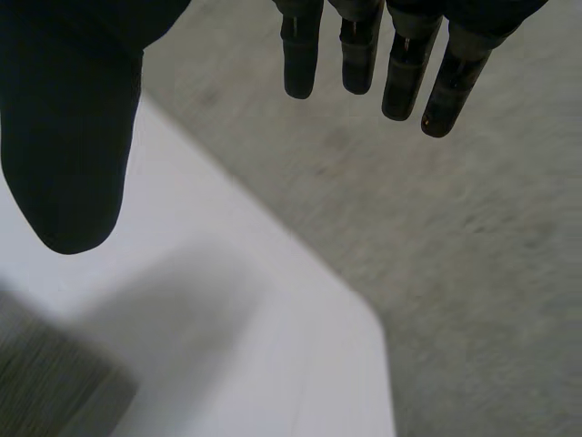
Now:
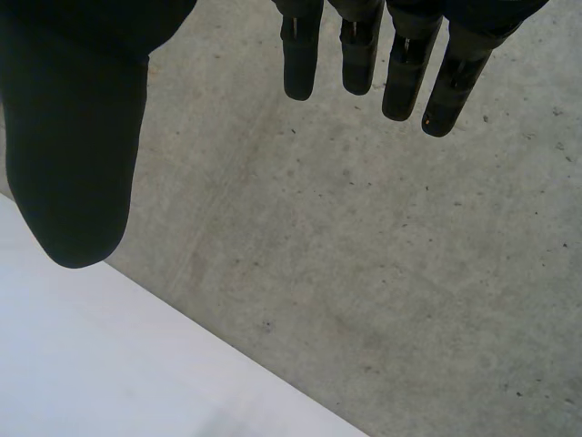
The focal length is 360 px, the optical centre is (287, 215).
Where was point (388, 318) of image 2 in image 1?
[362, 114]
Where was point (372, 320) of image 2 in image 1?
[341, 114]
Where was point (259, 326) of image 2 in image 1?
[201, 96]
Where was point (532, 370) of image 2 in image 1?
[506, 207]
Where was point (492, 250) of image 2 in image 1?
[520, 49]
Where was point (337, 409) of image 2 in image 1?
[275, 211]
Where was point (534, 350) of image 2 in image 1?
[518, 184]
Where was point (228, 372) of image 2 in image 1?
[149, 132]
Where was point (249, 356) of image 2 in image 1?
[183, 131]
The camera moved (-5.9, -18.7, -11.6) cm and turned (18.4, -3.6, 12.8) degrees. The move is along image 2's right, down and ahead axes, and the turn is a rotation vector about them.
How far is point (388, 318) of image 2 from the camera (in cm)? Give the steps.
Match in image 1: (362, 114)
Lens distortion: small
Without the rotation = (362, 114) rotated by (-18.4, 3.6, -12.8) degrees = (371, 215)
Disparity in y = 215 - 318 = -103 px
Pixels from centre = 215 - 215 = 0 px
Depth = (focal length * move down - pixels from centre * move ahead) / disparity = (360 * (-18.7) - 0 * (-11.6)) / (-103) = (-6732 - 0) / (-103) = -6732 / (-103) = 65.4 cm
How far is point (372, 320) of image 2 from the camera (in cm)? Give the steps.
Match in image 1: (341, 114)
Lens distortion: small
Without the rotation = (341, 114) rotated by (-18.4, 3.6, -12.8) degrees = (351, 219)
Disparity in y = 219 - 320 = -101 px
Pixels from centre = 219 - 215 = 4 px
Depth = (focal length * move down - pixels from centre * move ahead) / disparity = (360 * (-18.7) - 4 * (-11.6)) / (-101) = (-6732 - (-46.4)) / (-101) = -6685.6 / (-101) = 66.2 cm
